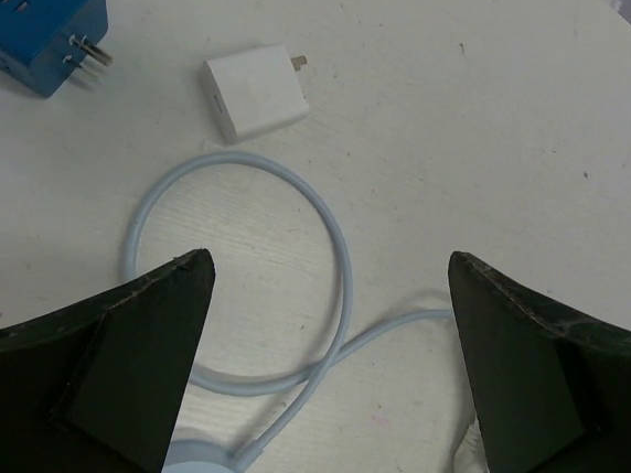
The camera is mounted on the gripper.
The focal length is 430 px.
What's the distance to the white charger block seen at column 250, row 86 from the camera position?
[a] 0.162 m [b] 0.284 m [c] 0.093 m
[b]
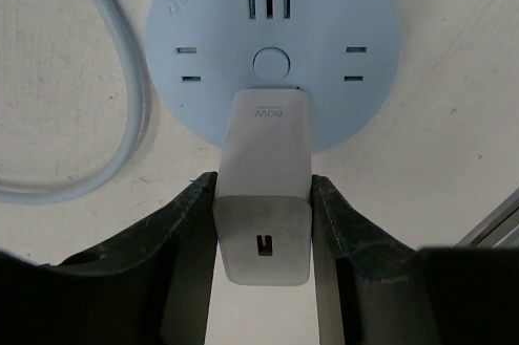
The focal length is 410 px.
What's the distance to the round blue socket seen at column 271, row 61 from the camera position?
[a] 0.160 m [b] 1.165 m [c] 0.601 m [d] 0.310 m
[a]
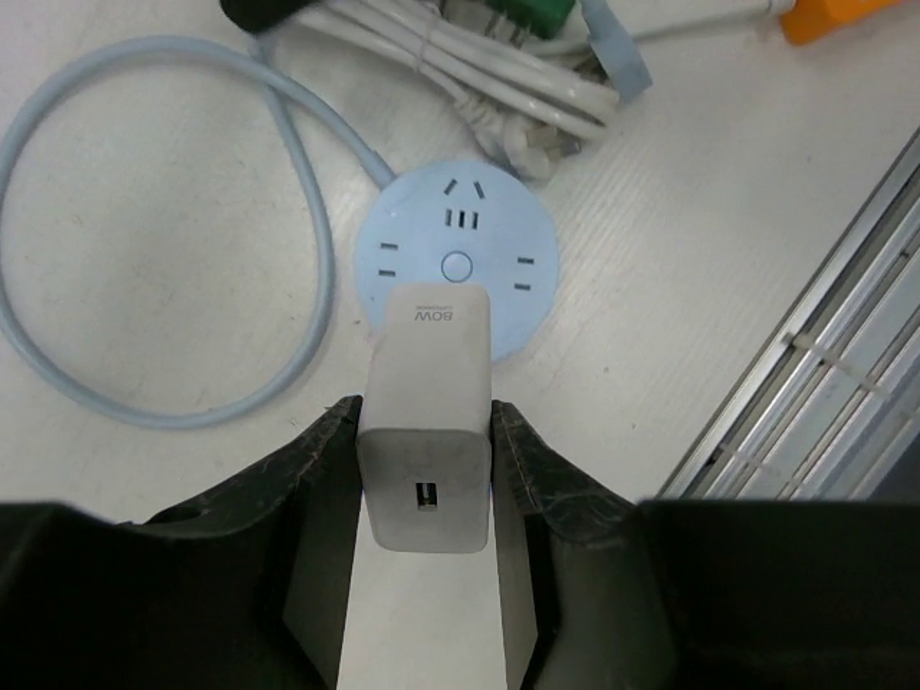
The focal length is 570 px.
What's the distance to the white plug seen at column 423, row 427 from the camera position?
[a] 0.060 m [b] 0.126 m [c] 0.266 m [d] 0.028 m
[b]
